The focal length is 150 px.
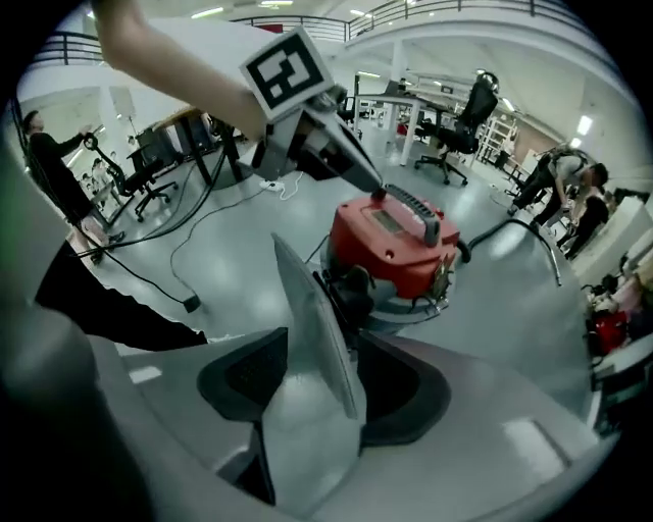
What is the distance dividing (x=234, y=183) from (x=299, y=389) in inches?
59.69

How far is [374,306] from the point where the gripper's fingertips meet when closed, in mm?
136

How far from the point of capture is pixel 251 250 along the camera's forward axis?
2.389ft

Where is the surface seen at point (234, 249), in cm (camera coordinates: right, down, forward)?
(-47.9, -3.7, 73.5)

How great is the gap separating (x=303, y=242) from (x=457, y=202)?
1.309 metres

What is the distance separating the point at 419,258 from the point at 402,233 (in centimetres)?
4.5

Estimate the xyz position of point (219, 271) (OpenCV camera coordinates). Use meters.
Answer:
(-0.512, 0.075, 0.658)

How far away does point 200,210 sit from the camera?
3.171ft

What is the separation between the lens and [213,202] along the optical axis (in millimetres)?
1021

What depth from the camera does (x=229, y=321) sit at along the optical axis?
0.521 m

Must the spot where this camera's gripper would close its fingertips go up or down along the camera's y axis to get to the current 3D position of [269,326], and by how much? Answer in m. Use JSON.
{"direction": "down", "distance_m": 0.205}

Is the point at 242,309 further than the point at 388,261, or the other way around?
the point at 242,309

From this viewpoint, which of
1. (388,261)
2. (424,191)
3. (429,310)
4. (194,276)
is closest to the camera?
(388,261)

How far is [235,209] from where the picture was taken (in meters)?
0.944

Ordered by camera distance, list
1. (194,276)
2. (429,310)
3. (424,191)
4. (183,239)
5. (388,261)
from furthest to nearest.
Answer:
1. (424,191)
2. (183,239)
3. (194,276)
4. (429,310)
5. (388,261)

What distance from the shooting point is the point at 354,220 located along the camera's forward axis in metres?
0.223

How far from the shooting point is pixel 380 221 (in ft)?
0.736

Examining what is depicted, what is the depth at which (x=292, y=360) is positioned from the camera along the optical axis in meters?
0.450

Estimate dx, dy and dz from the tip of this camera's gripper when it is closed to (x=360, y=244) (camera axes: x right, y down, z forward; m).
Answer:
(0.054, -0.069, 0.097)

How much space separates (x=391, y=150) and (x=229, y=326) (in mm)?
2496

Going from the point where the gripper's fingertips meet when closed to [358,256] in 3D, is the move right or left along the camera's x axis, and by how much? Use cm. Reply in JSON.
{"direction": "right", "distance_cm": 5.3}

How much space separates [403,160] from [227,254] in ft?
5.754

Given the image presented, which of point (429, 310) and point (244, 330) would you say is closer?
point (429, 310)

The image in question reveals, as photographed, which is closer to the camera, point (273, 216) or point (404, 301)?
point (404, 301)

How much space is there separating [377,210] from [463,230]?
1.022m

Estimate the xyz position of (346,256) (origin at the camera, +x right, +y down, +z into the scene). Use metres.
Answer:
(0.032, 0.000, 0.236)

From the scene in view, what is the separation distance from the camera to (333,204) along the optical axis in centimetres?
94.6
